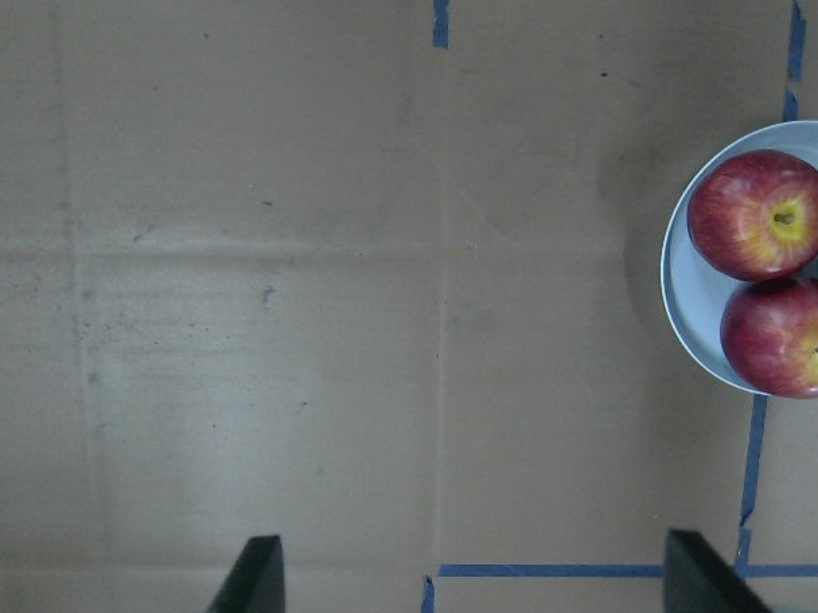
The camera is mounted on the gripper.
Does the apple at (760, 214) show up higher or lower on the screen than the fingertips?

Higher

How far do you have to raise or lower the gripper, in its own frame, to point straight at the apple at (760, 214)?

Up by 10.0 cm

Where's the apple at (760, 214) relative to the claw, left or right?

Right

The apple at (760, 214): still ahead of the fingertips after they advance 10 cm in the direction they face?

Yep

